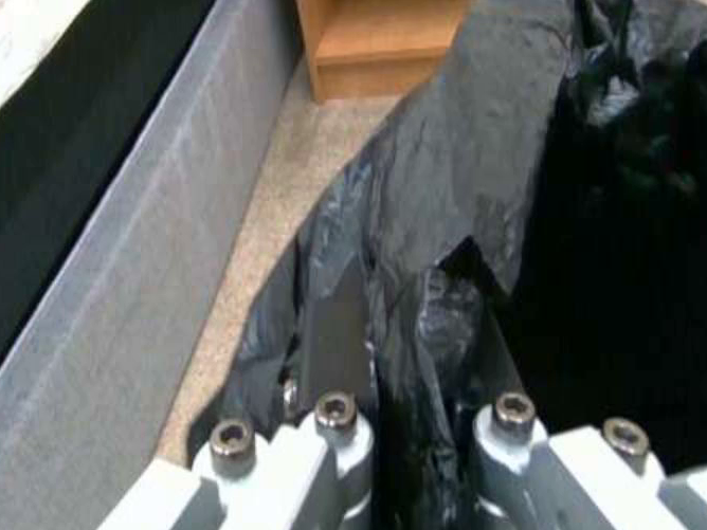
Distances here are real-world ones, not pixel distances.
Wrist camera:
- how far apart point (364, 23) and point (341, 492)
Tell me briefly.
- I get 87.4cm.
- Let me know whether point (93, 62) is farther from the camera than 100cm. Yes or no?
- No.
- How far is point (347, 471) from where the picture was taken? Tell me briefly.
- Looks like 8.8cm.
